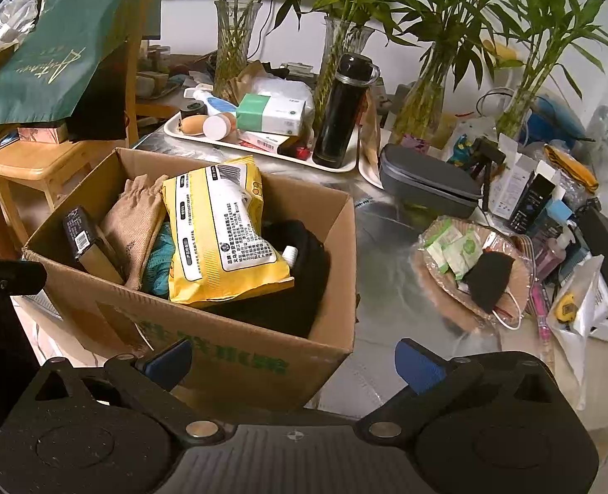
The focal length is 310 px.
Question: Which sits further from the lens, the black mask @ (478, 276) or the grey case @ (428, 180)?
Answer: The grey case

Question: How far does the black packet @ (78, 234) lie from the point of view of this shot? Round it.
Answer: Approx. 19 cm

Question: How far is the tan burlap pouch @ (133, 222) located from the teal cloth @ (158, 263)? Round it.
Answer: Approx. 6 cm

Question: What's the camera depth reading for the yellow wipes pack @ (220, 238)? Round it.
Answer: Approx. 20 cm

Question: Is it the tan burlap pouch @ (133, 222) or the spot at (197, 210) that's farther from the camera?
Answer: The tan burlap pouch @ (133, 222)

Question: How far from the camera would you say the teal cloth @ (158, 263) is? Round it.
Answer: Approx. 23 cm

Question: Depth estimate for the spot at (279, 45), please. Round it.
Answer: Approx. 105 cm

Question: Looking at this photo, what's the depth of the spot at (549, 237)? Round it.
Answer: Approx. 49 cm

